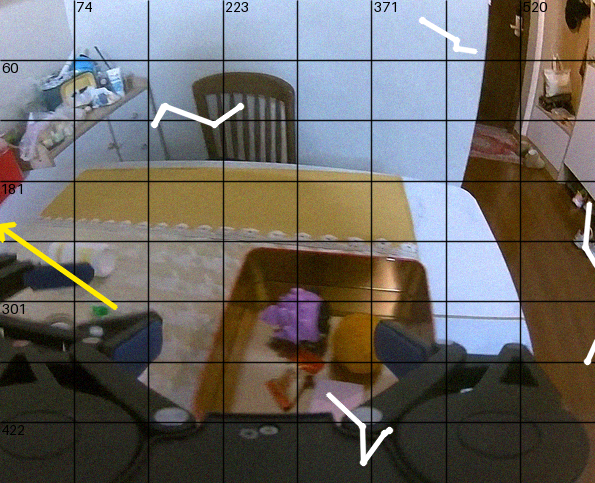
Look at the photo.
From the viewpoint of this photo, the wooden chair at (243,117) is 116.8 cm away.
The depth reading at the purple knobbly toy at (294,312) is 28.3 cm.
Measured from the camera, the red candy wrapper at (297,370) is 26.5 cm away.
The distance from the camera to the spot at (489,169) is 204.2 cm.
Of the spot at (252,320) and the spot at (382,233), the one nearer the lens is the spot at (252,320).
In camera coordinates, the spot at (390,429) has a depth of 5.5 cm.
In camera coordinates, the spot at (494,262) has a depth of 39.0 cm.
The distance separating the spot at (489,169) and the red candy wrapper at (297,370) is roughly 234.7 cm.
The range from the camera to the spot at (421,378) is 7.1 cm.
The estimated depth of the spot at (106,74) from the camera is 93.9 cm.
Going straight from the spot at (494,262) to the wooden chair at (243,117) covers 103.6 cm.
